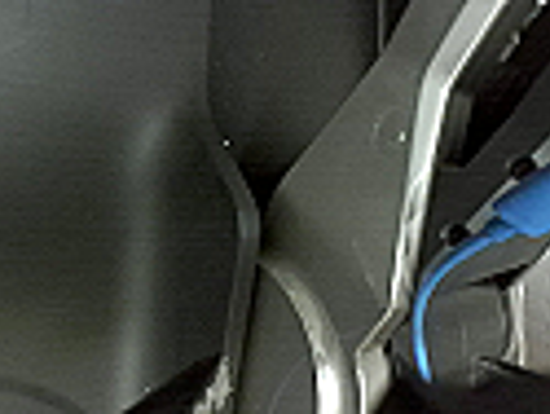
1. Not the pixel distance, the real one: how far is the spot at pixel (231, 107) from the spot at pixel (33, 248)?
0.130 metres
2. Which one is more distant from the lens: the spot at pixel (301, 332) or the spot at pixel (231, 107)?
the spot at pixel (231, 107)
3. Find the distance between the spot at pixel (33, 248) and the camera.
0.152 metres
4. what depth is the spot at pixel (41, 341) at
0.158 metres
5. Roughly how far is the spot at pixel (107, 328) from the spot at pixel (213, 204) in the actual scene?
0.074 metres
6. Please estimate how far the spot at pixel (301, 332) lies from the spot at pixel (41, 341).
0.106 metres
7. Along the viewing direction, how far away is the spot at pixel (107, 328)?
0.174 metres
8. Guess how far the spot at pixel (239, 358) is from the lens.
0.178 metres
